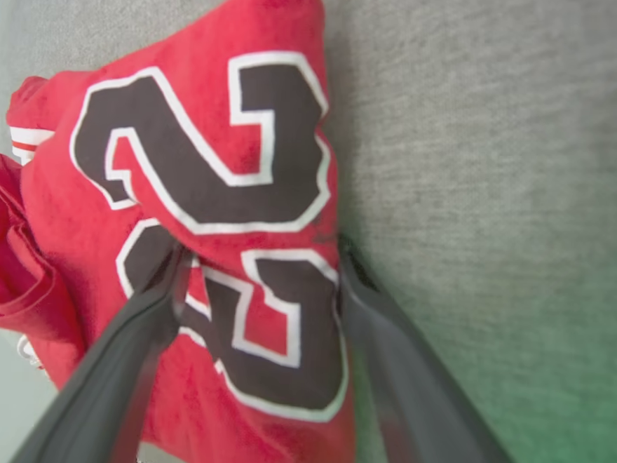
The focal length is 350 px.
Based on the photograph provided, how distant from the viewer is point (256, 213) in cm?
8.0

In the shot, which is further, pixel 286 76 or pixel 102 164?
pixel 102 164

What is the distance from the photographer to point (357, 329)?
8.4cm

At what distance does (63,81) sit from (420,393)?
0.183 m

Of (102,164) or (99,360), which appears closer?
(99,360)

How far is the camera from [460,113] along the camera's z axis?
0.077 meters

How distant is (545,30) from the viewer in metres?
0.068

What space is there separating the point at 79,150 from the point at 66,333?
9.0 cm

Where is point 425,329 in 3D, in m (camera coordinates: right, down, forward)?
(0.027, 0.023, 0.086)

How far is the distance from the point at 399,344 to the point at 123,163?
0.278ft

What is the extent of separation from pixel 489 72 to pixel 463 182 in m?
0.022

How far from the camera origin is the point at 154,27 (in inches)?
5.00

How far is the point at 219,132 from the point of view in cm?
7.7

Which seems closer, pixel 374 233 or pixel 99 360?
pixel 99 360

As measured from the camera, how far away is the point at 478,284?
0.079 metres

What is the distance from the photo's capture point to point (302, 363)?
8.4cm

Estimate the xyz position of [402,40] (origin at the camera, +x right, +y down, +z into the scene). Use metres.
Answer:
(0.021, -0.044, 0.081)

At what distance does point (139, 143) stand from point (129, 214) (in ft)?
0.114

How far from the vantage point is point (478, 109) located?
0.246ft

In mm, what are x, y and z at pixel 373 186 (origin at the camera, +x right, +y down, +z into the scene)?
(16, -11, 88)
